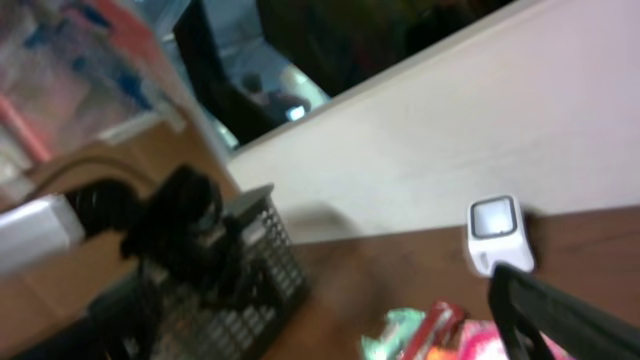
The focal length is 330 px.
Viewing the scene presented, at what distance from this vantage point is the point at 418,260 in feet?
2.257

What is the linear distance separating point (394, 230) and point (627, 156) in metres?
0.478

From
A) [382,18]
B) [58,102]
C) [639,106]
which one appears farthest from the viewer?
[58,102]

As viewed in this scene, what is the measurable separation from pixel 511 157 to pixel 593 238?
0.177 m

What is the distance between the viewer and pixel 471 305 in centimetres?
51.2

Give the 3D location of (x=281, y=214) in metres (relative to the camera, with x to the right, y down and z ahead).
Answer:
(-0.119, 0.121, 1.092)

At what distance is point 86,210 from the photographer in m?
0.338

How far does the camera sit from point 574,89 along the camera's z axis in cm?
49.2

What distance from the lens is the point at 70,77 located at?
895 mm

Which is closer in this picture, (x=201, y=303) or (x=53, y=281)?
(x=201, y=303)

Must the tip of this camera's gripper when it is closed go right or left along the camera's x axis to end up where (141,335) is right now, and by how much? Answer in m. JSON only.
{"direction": "left", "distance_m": 0.046}

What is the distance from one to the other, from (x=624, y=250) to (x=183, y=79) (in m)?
1.177

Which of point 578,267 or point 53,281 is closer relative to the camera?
point 578,267

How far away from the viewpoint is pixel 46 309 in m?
0.711

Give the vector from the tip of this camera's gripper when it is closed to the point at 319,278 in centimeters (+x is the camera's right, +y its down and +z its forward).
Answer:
(0.7, 22.3, 74.3)

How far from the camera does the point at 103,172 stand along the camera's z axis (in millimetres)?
900

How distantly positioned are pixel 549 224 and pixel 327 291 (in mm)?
473

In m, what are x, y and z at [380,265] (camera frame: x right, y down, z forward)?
(0.147, 0.201, 0.749)

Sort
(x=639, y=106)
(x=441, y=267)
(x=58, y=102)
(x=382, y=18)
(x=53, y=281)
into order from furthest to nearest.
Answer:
1. (x=58, y=102)
2. (x=53, y=281)
3. (x=382, y=18)
4. (x=441, y=267)
5. (x=639, y=106)

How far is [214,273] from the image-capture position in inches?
16.57

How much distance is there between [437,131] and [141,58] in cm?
91.5

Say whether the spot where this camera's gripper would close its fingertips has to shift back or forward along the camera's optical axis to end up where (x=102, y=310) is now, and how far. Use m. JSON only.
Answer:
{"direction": "back", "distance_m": 0.022}

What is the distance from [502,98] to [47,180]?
1.043 metres

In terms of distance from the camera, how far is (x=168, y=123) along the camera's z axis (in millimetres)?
1036

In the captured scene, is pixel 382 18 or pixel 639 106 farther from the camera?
pixel 382 18

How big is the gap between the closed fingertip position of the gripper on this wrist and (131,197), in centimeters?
34.9

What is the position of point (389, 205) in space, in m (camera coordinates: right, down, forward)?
(0.182, 0.068, 0.815)
